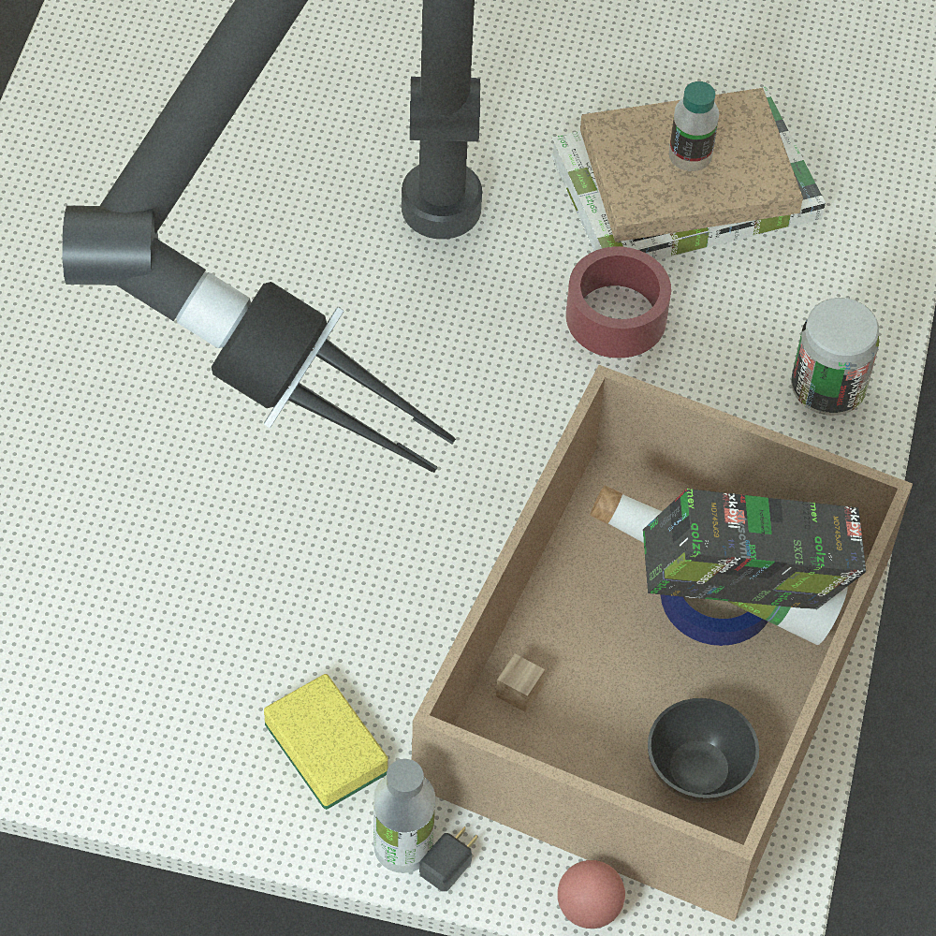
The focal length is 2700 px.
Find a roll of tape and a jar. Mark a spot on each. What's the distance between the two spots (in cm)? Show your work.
Roll of tape: pixel (624, 274), depth ~ 262.0 cm
Jar: pixel (835, 357), depth ~ 248.0 cm
Gap across the image ~ 20.4 cm
Depth gap = 262.0 - 248.0 = 14.0 cm
Distance = sqrt(gap across the image**2 + depth gap**2) = sqrt(20.4**2 + 14.0**2) = 24.7 cm
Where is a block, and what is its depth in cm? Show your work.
Location: (519, 682)
Opposite edges: (509, 703), (530, 663)
Span in pixels = sqrt((530 - 509)**2 + (703 - 663)**2) = 45 px
Physical span ~ 4.1 cm
Distance = focal length * physical span / span in pixels = 2700 * 4.1 / 45 = 246.0 cm
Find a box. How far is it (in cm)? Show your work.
Location: (753, 549)
Opposite edges: (643, 538), (864, 560)
Span in pixels = sqrt((864 - 643)**2 + (560 - 538)**2) = 222 px
Physical span ~ 18.7 cm
Distance = focal length * physical span / span in pixels = 2700 * 18.7 / 222 = 227.4 cm
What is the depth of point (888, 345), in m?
2.606
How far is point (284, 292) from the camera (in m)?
2.040
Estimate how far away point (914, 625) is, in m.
3.147
